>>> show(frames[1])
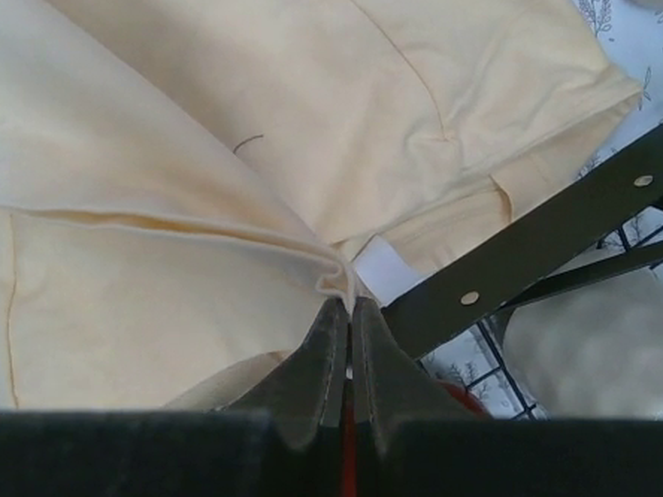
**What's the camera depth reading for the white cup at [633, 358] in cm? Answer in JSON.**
{"value_cm": 23.2}

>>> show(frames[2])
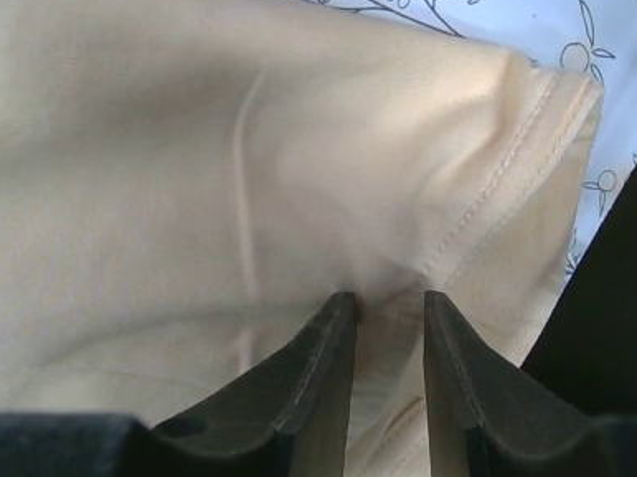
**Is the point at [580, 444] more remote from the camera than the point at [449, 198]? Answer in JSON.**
{"value": false}

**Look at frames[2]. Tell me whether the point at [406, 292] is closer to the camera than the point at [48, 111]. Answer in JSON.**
{"value": false}

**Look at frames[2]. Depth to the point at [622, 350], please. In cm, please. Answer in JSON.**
{"value_cm": 12.2}

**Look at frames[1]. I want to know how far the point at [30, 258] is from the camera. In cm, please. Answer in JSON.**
{"value_cm": 23.9}

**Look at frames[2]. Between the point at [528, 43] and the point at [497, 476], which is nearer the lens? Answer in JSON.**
{"value": "point at [497, 476]"}

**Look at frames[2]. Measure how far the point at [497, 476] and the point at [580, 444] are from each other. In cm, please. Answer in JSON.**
{"value_cm": 1.6}

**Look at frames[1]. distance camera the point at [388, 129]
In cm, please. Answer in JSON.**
{"value_cm": 27.7}

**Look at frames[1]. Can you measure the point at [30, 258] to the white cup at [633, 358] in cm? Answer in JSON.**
{"value_cm": 24.7}

